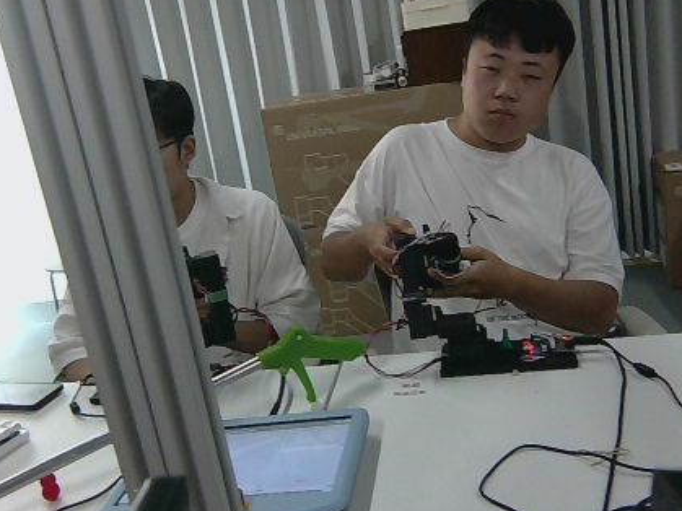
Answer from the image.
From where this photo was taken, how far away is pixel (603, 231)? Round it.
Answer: About 147cm.
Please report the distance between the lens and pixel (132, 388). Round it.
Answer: About 44cm from the camera.
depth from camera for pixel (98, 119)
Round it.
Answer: I'd say 39cm.
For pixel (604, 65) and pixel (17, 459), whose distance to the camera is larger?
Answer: I'd go with pixel (604, 65).
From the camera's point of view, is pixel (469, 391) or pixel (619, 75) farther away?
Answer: Pixel (619, 75) is more distant.
